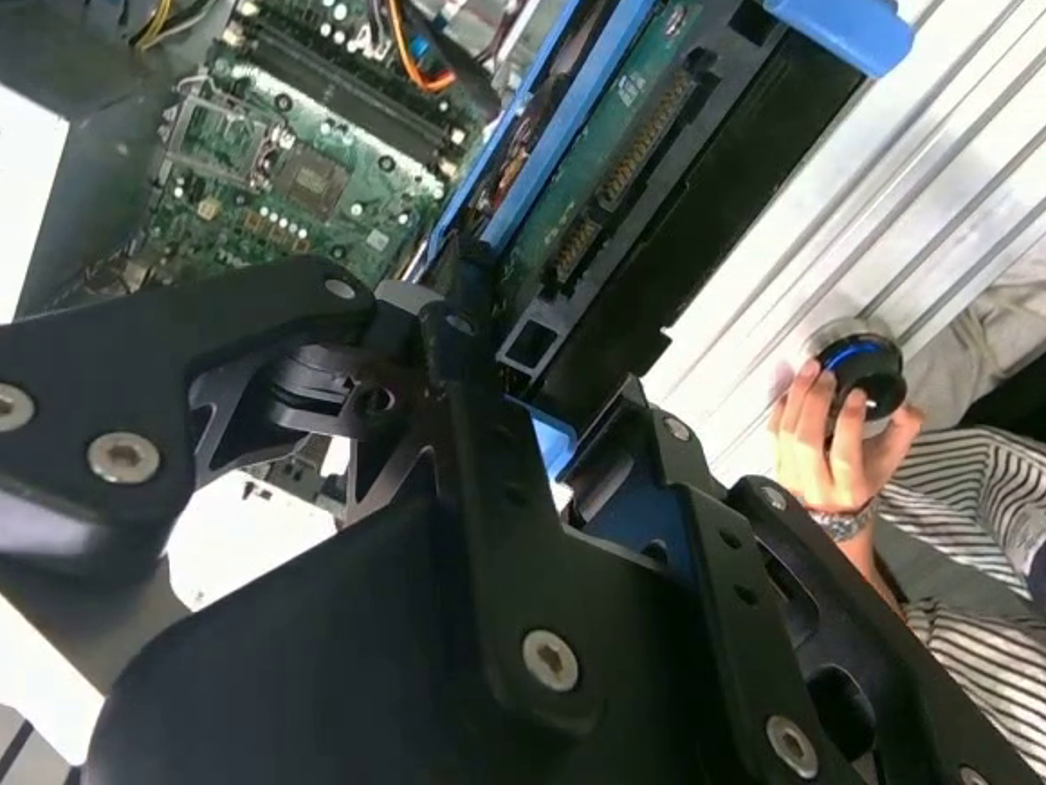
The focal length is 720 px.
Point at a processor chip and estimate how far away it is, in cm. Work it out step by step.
Location: (309, 179)
Edges: (283, 162), (339, 195)
Apparent size = sqrt((339 - 283)^2 + (195 - 162)^2) = 65 px
Real size ≈ 4.2 cm
Distance from the camera = focal length * real size / apparent size = 720 * 4.2 / 65 = 46.5 cm
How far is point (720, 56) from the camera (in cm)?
10.5
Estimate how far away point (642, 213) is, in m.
0.116
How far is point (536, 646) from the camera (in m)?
0.064
